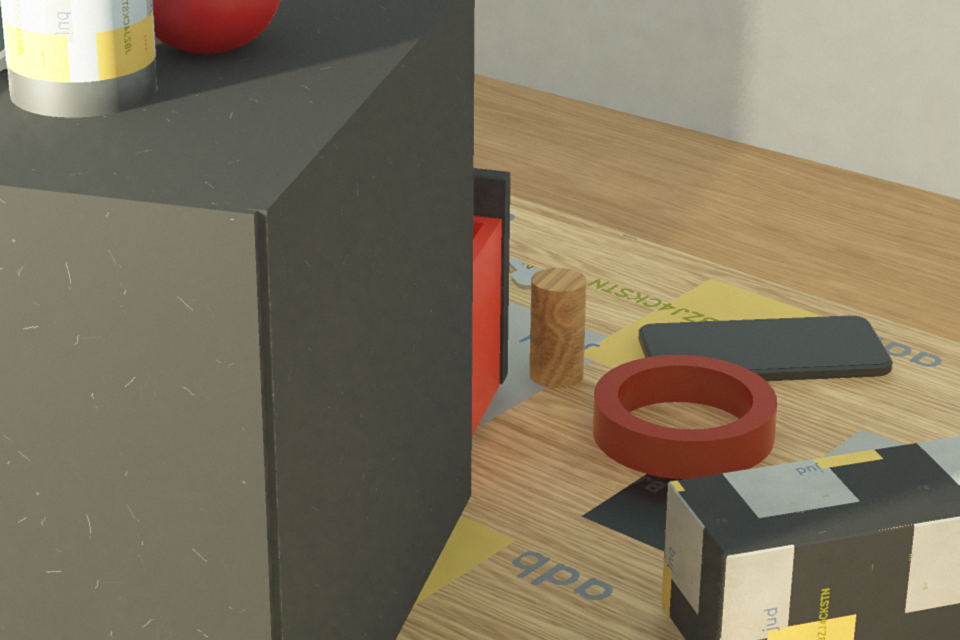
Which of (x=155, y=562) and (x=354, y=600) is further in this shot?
(x=354, y=600)

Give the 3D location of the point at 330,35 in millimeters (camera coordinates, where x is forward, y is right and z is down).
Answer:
(973, -66, -126)

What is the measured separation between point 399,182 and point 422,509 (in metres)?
0.190

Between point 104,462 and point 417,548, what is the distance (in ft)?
0.829

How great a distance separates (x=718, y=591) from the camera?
100.5 cm

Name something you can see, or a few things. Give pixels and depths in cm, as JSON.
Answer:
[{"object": "phone", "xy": [777, 346], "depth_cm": 132.1}]

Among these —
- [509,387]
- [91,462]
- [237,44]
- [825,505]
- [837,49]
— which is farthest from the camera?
[837,49]

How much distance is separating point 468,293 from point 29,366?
318 mm

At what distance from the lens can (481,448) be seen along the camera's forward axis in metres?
1.223

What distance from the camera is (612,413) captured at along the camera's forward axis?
3.972 feet

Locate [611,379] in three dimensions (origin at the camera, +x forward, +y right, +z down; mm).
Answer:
(1247, 75, 34)

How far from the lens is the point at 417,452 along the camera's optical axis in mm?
1052

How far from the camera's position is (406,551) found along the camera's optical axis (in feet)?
3.458

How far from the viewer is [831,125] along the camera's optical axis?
161.39 inches

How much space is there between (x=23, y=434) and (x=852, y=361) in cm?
59.8

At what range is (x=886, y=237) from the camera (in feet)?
12.574

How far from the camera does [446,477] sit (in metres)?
1.116

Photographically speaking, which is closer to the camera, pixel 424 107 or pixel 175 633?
pixel 175 633
